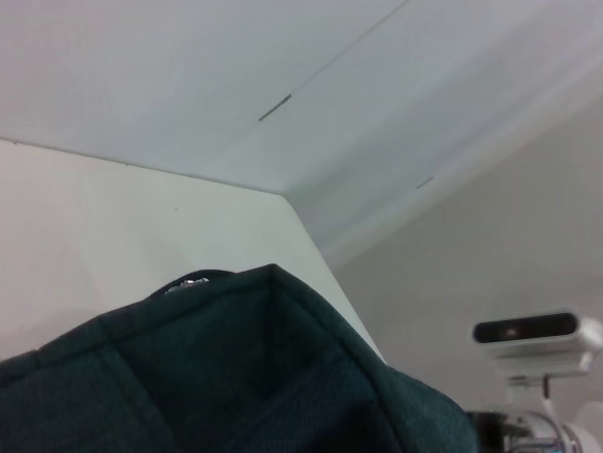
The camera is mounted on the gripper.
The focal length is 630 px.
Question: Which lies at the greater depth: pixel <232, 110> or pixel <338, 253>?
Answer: Pixel <338, 253>.

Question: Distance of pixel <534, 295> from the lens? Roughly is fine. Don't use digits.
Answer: Five feet.

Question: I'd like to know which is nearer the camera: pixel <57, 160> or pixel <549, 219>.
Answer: Pixel <57, 160>.

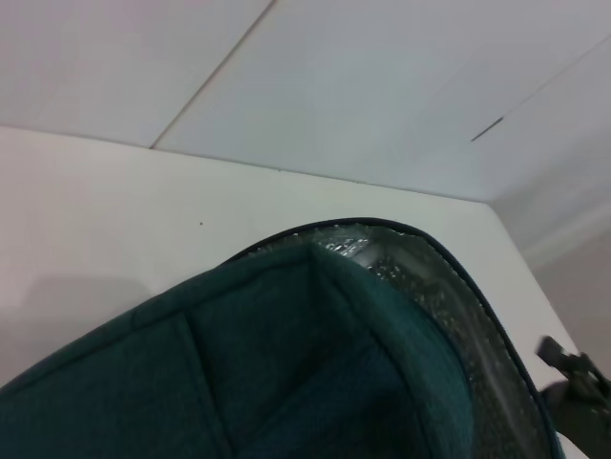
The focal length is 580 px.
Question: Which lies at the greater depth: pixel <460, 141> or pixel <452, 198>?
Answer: Pixel <452, 198>.

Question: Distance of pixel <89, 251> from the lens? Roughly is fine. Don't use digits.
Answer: One foot.

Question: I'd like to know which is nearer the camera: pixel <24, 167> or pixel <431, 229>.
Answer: Pixel <24, 167>.

